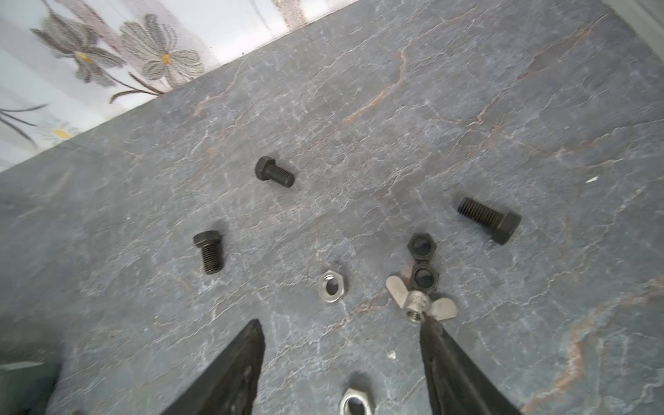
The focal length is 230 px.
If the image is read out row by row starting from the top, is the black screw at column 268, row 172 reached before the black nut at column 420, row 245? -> yes
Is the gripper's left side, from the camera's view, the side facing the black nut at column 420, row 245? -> no
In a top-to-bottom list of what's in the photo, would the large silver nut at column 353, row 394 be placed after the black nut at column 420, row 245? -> yes
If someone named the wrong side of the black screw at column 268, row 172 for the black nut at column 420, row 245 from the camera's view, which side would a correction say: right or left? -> right
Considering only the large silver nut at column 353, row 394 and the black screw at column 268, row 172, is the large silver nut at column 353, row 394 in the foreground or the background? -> the foreground
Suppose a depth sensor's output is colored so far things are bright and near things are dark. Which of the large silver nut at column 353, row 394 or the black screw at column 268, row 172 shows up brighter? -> the black screw
